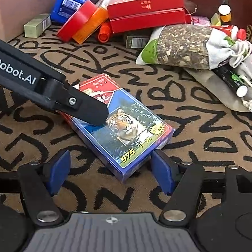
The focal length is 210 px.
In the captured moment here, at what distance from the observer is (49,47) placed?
0.285 meters

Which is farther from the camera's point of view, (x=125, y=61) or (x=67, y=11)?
(x=67, y=11)

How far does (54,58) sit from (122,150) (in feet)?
0.580

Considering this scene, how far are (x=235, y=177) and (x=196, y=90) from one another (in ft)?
0.624

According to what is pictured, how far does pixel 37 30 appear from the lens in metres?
0.302

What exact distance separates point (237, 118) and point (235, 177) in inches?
6.54

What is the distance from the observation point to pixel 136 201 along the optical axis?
5.94 inches

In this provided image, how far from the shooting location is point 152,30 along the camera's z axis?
0.292m

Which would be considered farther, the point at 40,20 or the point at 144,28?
the point at 40,20

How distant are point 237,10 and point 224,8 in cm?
22.6

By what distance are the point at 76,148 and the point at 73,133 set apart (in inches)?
0.68

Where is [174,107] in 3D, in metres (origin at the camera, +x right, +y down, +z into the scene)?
(0.053, -0.020, 0.228)

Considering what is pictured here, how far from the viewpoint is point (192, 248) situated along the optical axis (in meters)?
0.049

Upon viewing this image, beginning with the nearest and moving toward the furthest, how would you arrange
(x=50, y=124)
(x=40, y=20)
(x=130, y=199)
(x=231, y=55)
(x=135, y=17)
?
1. (x=130, y=199)
2. (x=50, y=124)
3. (x=231, y=55)
4. (x=135, y=17)
5. (x=40, y=20)

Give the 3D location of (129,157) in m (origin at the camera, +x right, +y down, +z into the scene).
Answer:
(0.003, 0.023, 0.155)

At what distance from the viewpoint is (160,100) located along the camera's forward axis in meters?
0.234

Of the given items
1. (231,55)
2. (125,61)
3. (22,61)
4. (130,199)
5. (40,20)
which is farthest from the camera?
(40,20)

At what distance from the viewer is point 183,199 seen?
7.1 centimetres

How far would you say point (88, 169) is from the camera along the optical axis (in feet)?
0.545

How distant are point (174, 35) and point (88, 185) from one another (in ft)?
0.667

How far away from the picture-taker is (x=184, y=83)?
0.860 feet

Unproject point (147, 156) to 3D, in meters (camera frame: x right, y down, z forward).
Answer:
(0.016, 0.024, 0.163)

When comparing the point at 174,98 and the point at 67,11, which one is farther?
the point at 67,11
